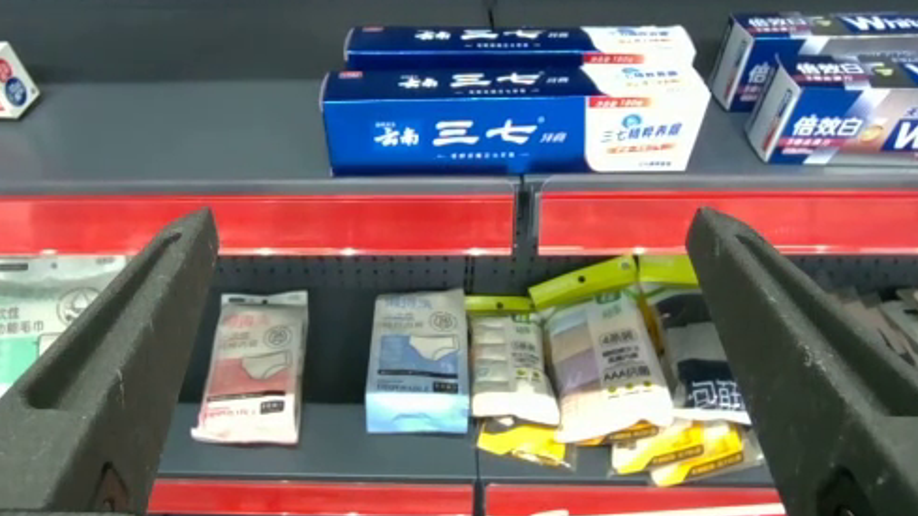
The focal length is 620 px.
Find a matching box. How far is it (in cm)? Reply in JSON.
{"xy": [902, 111], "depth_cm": 37.2}
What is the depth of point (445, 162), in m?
0.385
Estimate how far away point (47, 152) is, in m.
0.431
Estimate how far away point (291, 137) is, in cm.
43.4
